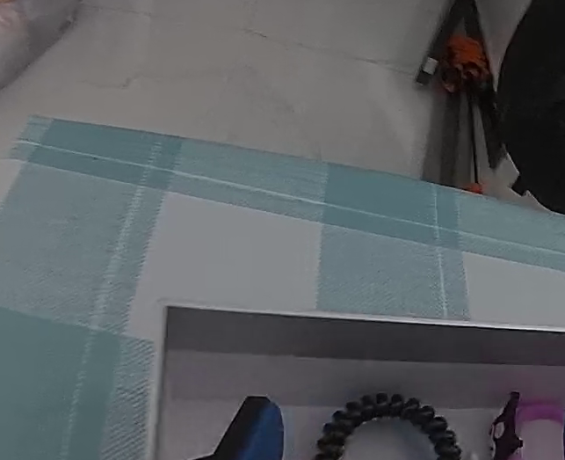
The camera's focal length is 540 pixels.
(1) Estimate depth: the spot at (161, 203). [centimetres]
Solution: Around 24.2cm.
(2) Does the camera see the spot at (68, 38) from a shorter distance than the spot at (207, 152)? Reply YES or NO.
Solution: NO.
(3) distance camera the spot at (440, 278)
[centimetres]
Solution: Around 24.5cm.
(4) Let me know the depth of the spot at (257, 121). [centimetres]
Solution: Around 95.5cm.
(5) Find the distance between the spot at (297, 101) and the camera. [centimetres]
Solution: Around 101.0cm.
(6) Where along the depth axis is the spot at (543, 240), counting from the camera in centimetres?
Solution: Around 27.3cm.
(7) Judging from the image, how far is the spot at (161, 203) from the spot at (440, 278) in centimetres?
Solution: Around 13.4cm.
